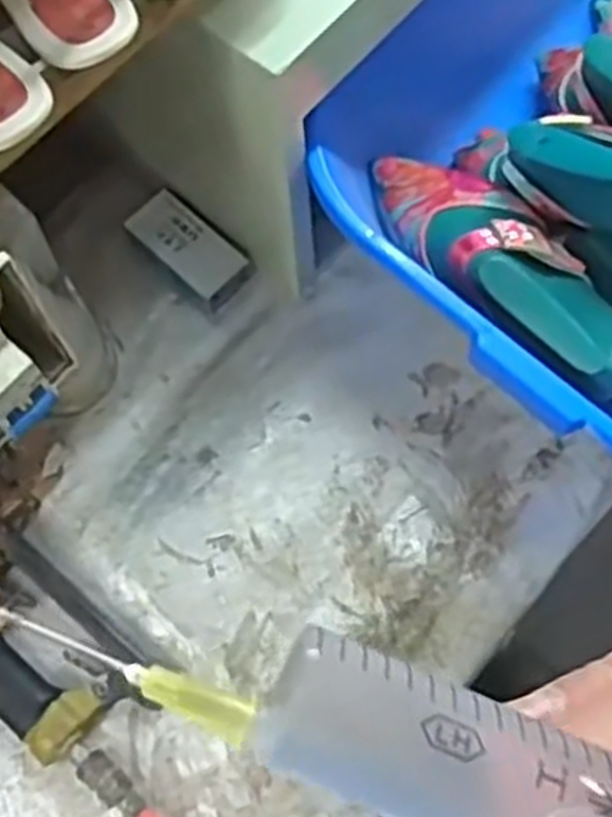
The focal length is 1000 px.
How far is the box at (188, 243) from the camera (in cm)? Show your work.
Opposite edges: (142, 205), (236, 292)
Physical span: about 10.8 cm
Apparent span = sqrt((236 - 142)^2 + (292 - 205)^2) = 128 px
Depth = focal length * physical span / apparent span = 1000 * 10.8 / 128 = 84.4 cm
